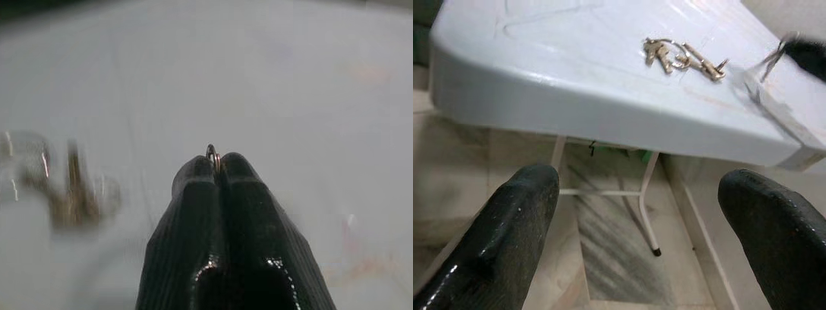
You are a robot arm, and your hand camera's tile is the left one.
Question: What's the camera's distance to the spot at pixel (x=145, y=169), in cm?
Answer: ~18.1 cm

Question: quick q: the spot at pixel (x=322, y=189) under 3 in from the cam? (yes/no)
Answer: No

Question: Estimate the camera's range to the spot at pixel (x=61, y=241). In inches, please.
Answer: ~5.5 in

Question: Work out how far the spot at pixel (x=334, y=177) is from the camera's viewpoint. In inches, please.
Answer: ~7.9 in

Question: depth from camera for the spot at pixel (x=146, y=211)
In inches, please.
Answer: ~6.2 in

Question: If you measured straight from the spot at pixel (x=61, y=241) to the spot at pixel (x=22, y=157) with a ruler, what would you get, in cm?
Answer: ~6.7 cm

